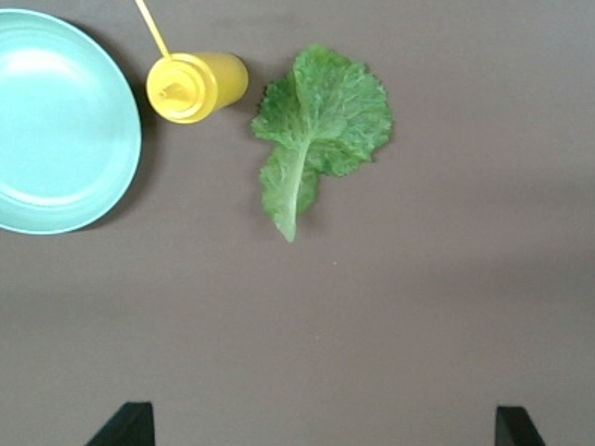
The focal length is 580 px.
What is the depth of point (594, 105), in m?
0.545
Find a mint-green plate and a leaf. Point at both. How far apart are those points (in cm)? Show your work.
Mint-green plate: pixel (26, 126), depth ~ 52.9 cm
Leaf: pixel (323, 114), depth ~ 52.1 cm
Gap across the image ~ 27.4 cm
Depth gap = 52.9 - 52.1 = 0.8 cm
Distance = sqrt(gap across the image**2 + depth gap**2) = sqrt(27.4**2 + 0.8**2) = 27.4 cm
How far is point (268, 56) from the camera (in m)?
0.525
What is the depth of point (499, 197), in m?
0.565
